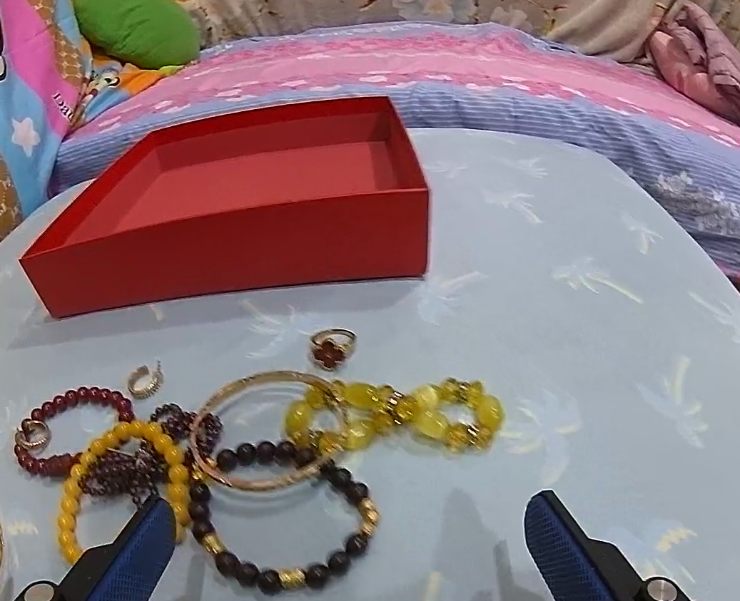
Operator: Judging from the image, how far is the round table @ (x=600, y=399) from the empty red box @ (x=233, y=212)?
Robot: 19.1 cm
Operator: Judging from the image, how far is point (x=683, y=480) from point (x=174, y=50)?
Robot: 113.5 cm
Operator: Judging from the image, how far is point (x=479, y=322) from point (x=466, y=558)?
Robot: 11.5 cm
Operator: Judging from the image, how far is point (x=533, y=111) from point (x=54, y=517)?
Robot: 56.5 cm
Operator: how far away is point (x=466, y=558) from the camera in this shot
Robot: 12.3 cm
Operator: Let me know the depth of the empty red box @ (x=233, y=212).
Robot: 21.0 cm
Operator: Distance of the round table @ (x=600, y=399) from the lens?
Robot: 17.0 cm
